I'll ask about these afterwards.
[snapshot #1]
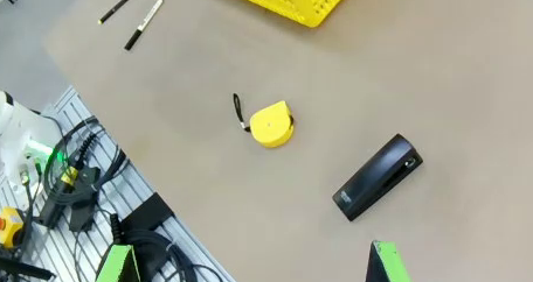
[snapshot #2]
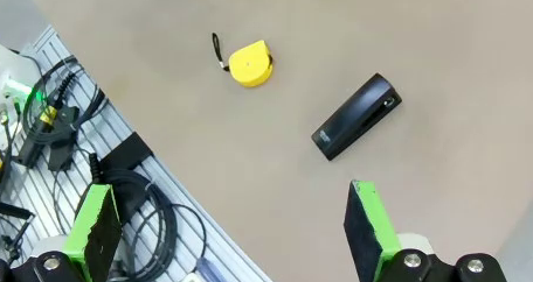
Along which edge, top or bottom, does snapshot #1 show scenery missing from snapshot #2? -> Top.
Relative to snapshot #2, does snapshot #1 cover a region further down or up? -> Up.
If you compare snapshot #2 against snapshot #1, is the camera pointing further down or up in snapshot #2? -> Down.
